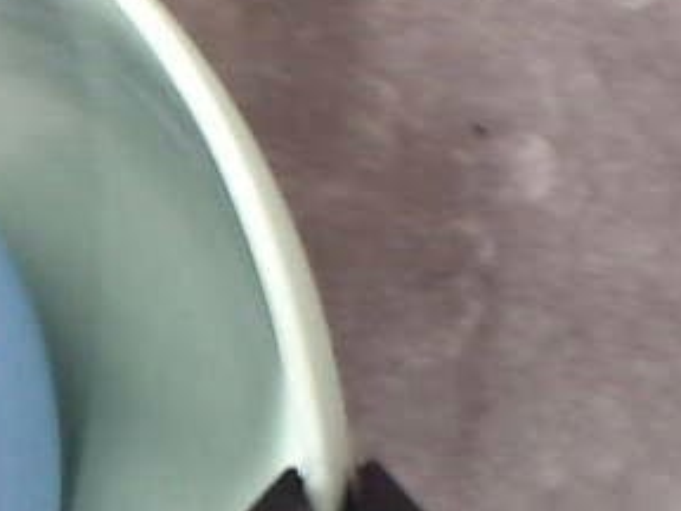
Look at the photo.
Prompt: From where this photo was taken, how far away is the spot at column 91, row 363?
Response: 162 mm

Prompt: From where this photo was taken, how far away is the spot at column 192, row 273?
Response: 150 mm

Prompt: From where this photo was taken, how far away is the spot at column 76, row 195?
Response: 162 mm

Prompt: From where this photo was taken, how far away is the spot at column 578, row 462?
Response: 201 mm

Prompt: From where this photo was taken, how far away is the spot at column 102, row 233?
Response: 160 mm

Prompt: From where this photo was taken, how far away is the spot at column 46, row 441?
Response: 138 mm

